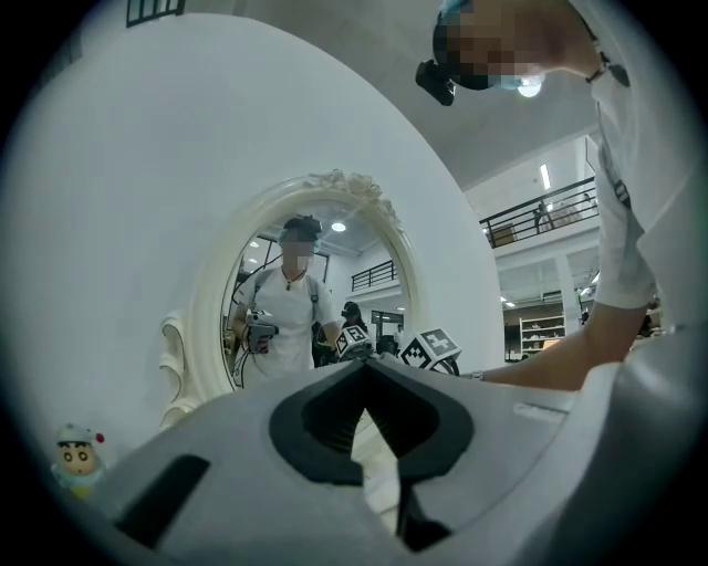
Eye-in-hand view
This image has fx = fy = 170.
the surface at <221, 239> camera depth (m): 0.228
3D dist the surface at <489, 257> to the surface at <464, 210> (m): 0.579
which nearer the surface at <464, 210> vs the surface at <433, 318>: surface at <433, 318>
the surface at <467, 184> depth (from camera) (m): 3.317
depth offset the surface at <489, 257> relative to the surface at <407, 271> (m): 0.834
